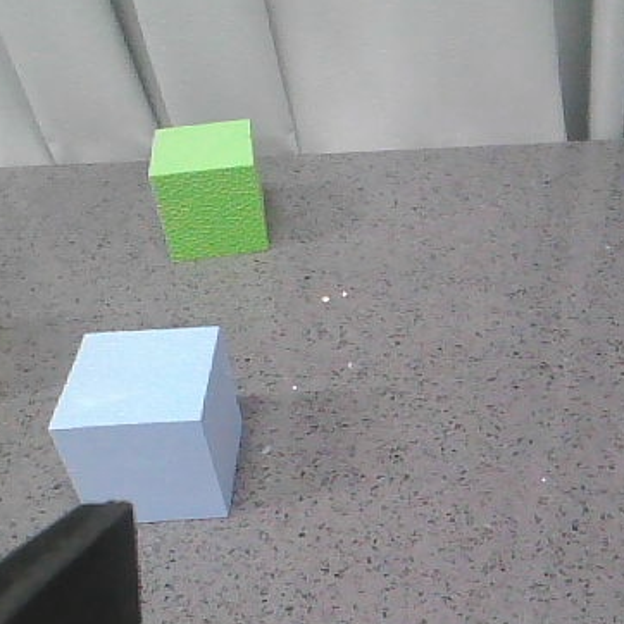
| the blue block at column 147, row 419 width estimate (cm) | 8.6 |
| gripper opening for the green textured cube (cm) | 6.1 |
| d(the green textured cube at column 204, row 178, the blue block at column 147, row 419) (cm) | 20.8 |
